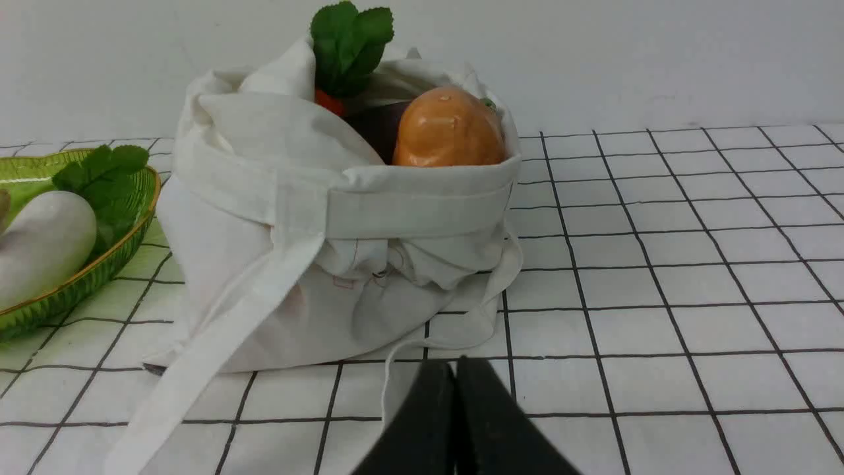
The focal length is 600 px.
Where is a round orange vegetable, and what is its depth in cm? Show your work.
Position in the image: (450, 126)
Edge pixels: (399, 127), (500, 124)
Span in the image = √((500 - 399)² + (127 - 124)²) = 101 px
True span ≈ 5.3 cm
Depth = focal length · true span / span in the image = 600 · 5.3 / 101 = 31.5 cm
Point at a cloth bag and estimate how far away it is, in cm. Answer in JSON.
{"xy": [341, 281], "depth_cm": 30.3}
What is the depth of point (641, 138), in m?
0.56
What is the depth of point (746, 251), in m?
0.41
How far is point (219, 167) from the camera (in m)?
0.27
